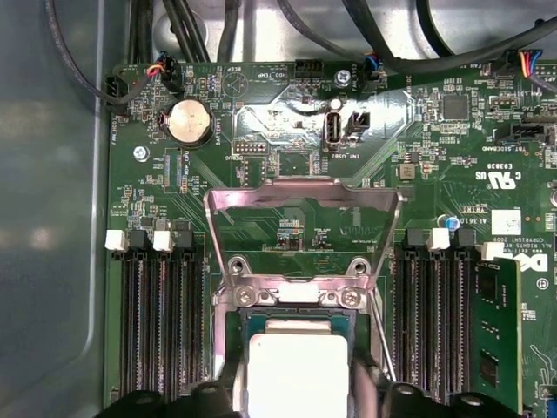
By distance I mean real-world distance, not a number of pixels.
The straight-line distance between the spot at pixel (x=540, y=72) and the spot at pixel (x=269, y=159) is 0.131 meters.
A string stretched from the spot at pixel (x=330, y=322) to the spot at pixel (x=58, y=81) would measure 0.148 meters.
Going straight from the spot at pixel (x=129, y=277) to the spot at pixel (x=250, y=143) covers 0.083 meters.
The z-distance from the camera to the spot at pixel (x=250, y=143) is 0.161 meters.
